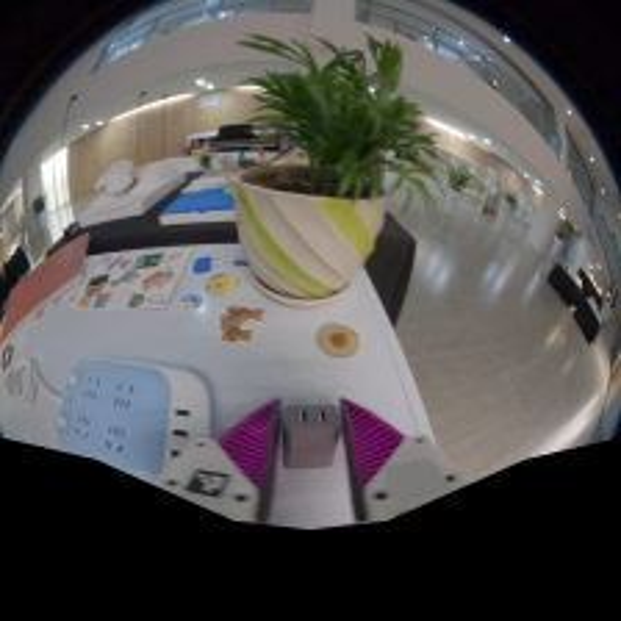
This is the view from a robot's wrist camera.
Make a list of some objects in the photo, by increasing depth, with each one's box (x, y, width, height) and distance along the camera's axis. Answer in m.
- blue sticker: [180, 294, 22, 16]; 0.299 m
- sticker sheet: [72, 247, 119, 63]; 0.318 m
- yellow round sticker: [205, 274, 33, 23]; 0.331 m
- blue sticker: [194, 258, 17, 16]; 0.363 m
- blue book: [161, 189, 75, 36]; 0.540 m
- potted green plant: [200, 152, 13, 20]; 0.872 m
- potted green plant: [444, 166, 30, 47]; 3.675 m

